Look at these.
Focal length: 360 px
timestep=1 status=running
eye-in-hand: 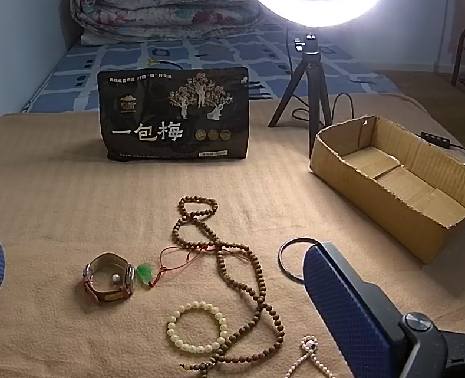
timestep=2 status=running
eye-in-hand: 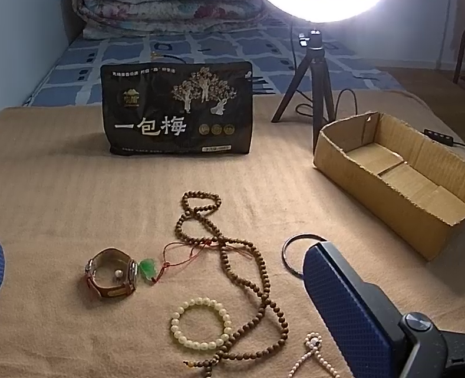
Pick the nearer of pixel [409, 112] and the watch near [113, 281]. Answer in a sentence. The watch near [113, 281] is closer.
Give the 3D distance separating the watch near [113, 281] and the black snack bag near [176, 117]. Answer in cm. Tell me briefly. 27.9 cm
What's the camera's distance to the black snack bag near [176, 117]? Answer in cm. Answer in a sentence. It's 54.9 cm away.
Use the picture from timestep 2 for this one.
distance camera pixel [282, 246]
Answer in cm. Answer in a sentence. It's about 43.5 cm away.
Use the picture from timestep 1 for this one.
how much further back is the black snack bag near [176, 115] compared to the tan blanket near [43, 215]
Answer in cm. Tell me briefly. About 10.0 cm further away.
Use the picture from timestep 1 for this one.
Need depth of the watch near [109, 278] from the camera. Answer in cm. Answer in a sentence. It's 38.5 cm away.
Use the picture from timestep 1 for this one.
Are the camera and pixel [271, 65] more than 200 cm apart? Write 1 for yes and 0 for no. 0
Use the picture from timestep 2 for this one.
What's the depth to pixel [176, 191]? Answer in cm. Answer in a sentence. It's 50.6 cm away.
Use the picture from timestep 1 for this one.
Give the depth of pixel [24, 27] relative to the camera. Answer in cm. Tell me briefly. About 74.5 cm.
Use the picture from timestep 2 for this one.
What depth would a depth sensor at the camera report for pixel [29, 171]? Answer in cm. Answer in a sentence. That's 50.6 cm.
